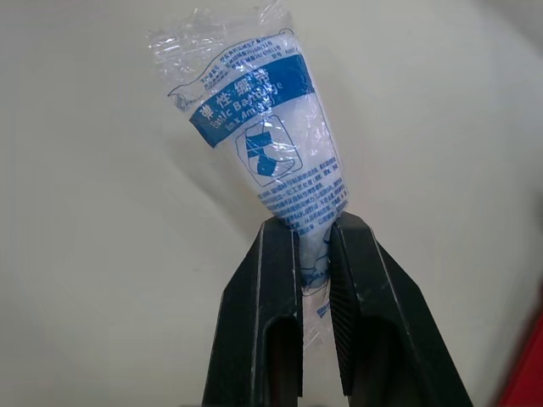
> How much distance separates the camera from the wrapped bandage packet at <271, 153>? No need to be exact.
8 cm.
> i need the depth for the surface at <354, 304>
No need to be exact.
6 cm.
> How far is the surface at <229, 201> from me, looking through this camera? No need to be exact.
11 cm.
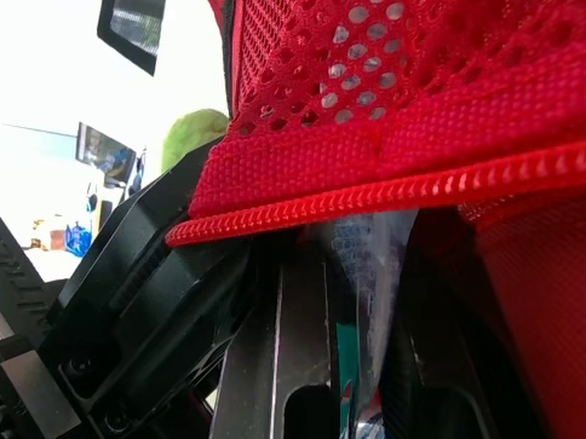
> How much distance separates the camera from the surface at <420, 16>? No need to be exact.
7 cm.
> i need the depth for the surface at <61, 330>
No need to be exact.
9 cm.
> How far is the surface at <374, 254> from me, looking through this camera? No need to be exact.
7 cm.
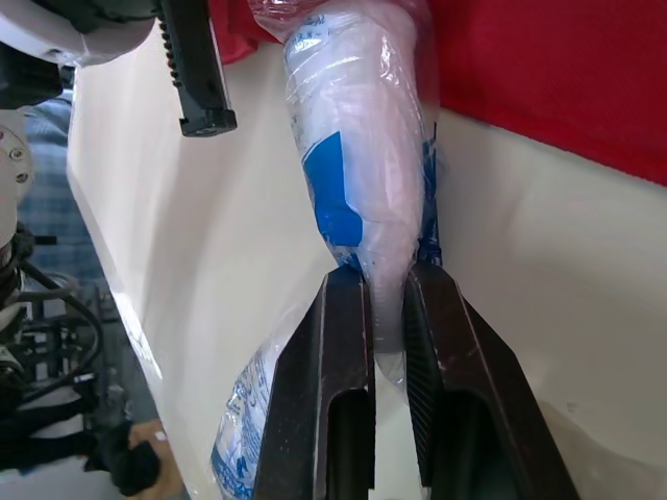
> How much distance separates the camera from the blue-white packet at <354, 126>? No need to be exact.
8 cm.
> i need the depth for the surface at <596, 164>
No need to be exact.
8 cm.
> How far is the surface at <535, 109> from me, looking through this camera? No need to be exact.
9 cm.
